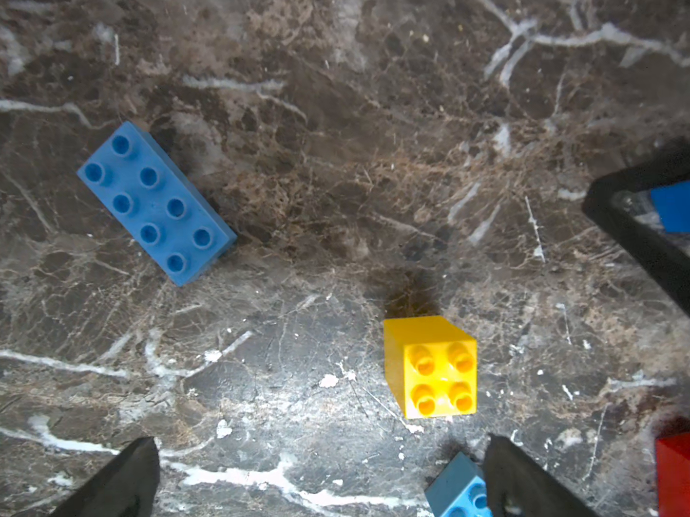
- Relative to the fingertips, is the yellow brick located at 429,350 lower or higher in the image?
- Higher.
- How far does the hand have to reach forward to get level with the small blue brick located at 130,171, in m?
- 0.084 m.
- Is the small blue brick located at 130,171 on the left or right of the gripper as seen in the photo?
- Left.
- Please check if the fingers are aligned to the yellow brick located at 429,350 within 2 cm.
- No.
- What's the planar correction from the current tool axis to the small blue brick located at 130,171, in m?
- 0.083 m left, 0.061 m up.
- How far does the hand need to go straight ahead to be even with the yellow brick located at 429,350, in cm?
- 4.7 cm.
